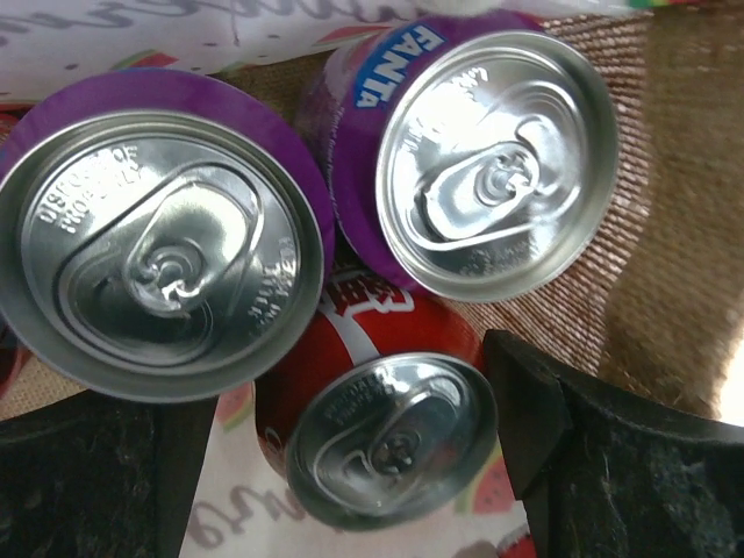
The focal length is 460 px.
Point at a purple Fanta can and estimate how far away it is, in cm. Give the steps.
Location: (166, 214)
Edges: (167, 71), (167, 401)
Size in pixels = 401 - 71 = 330 px
Physical size ≈ 5.9 cm
Distance = focal length · physical size / size in pixels = 460 · 5.9 / 330 = 8.2 cm
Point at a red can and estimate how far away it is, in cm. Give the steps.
Location: (376, 334)
Edges: (306, 508), (450, 311)
Size in pixels = √((450 - 306)² + (508 - 311)²) = 244 px
Physical size ≈ 5.9 cm
Distance = focal length · physical size / size in pixels = 460 · 5.9 / 244 = 11.1 cm
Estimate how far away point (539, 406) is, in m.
0.101
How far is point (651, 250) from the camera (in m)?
0.087
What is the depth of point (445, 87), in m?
0.083
